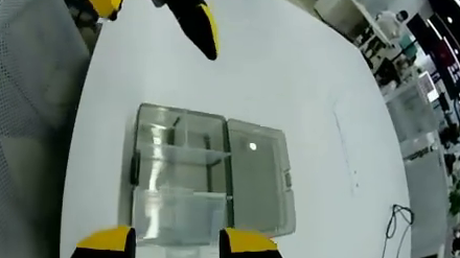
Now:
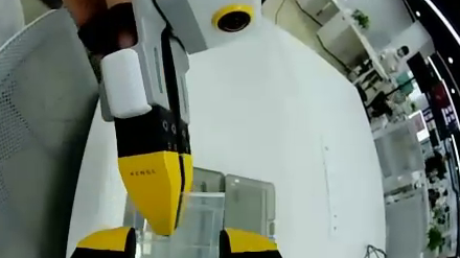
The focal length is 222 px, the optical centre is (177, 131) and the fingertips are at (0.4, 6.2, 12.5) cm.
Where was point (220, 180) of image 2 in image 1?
[222, 127]
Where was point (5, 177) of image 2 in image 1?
out of view
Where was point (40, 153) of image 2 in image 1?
[31, 118]
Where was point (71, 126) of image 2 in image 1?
[61, 93]
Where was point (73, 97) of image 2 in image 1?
[62, 63]
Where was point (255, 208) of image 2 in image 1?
[266, 157]
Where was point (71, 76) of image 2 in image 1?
[59, 41]
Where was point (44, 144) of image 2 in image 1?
[35, 109]
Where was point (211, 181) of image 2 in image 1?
[214, 130]
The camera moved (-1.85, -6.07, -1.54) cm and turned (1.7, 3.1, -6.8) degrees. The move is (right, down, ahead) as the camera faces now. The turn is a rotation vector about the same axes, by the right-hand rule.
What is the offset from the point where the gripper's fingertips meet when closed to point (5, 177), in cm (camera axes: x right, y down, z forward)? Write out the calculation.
In image 1: out of view, so can't triangulate
Depth by eye ≈ 18.5 cm
Right of the camera ≈ -18.7 cm
Down from the camera ≈ 5.0 cm
From the fingertips = (right, down, depth) - fingertips = (-18.7, 5.0, 18.5) - (0.4, 6.2, 12.5) = (-19.1, -1.2, 6.0) cm
Between the fingers? no
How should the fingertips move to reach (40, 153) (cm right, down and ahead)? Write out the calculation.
In image 1: (31, 118)
Lens distortion: too large to triangulate
Depth by eye ≈ 24.2 cm
Right of the camera ≈ -17.4 cm
Down from the camera ≈ 2.7 cm
From the fingertips = (right, down, depth) - fingertips = (-17.4, 2.7, 24.2) - (0.4, 6.2, 12.5) = (-17.8, -3.5, 11.7) cm
Between the fingers? no
